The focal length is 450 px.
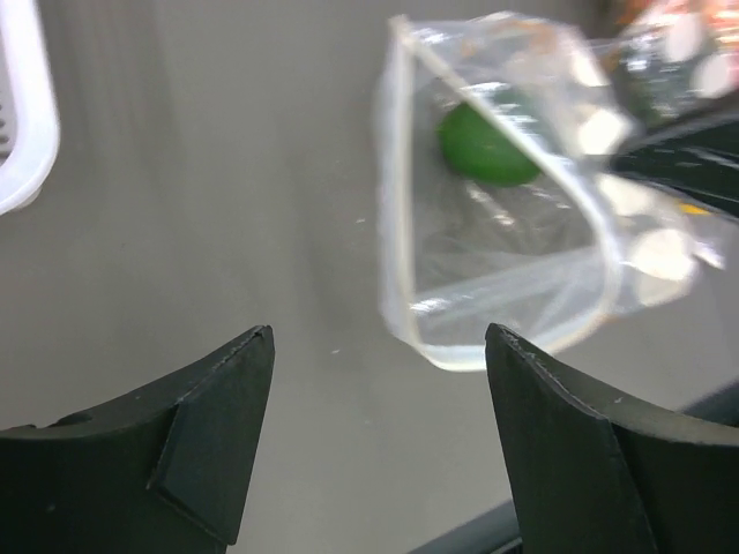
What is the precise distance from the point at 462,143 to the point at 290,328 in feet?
0.56

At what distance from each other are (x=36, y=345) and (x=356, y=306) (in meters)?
0.19

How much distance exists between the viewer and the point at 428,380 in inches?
12.59

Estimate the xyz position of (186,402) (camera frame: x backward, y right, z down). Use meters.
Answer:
(-0.086, -0.036, 0.024)

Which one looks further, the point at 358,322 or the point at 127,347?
the point at 358,322

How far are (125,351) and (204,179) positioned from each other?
11.6 centimetres

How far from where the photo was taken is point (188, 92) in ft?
0.96

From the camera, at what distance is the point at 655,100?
0.33m

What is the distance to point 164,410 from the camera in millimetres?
80

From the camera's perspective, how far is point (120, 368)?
10.26 inches

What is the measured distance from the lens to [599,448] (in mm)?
72

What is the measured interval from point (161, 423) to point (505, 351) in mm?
89

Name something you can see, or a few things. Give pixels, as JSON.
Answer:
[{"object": "bag", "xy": [508, 289]}]

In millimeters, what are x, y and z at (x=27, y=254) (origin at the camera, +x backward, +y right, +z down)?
(-254, -198, -13)

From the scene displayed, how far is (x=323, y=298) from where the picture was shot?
11.95 inches

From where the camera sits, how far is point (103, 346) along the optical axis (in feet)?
0.85

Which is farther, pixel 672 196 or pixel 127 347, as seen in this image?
pixel 127 347
